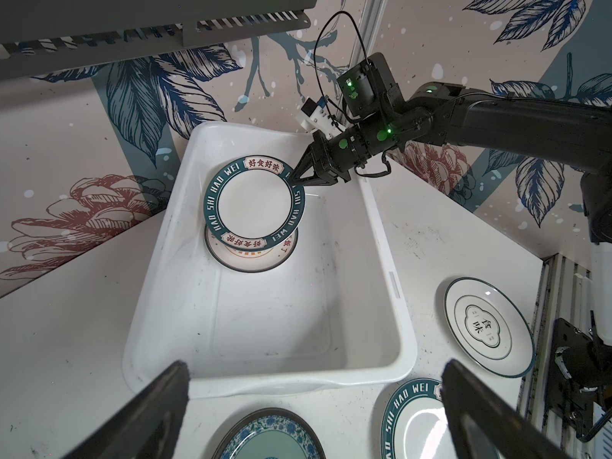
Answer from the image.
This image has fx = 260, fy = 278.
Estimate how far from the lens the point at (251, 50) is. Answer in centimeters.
50.4 cm
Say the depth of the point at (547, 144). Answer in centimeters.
28.0 cm
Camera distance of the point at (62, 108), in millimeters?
345 mm
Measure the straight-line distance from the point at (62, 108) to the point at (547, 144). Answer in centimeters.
59.7 cm
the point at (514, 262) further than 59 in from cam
nope
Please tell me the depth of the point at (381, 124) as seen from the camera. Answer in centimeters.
37.9 cm
